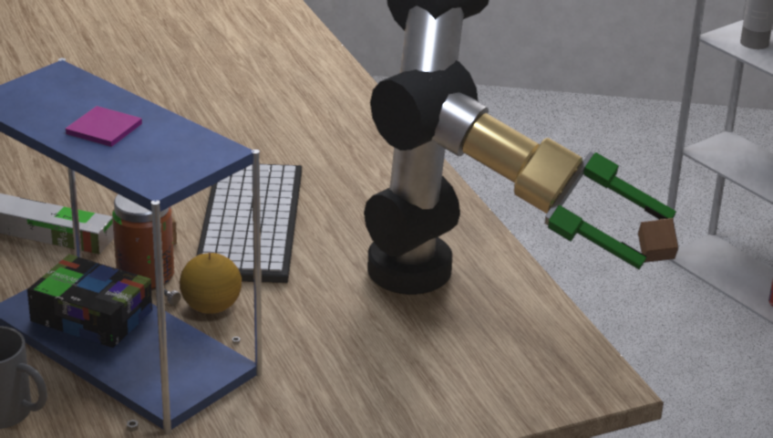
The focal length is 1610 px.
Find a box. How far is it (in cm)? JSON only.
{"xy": [90, 300], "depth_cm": 202.5}
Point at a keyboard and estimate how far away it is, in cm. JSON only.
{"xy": [236, 221], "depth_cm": 229.4}
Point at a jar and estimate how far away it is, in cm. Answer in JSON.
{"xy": [140, 240], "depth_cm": 211.7}
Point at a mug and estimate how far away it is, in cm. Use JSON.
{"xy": [16, 380], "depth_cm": 189.1}
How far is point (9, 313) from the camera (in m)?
2.08
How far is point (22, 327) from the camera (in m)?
2.06
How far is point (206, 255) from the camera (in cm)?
210.8
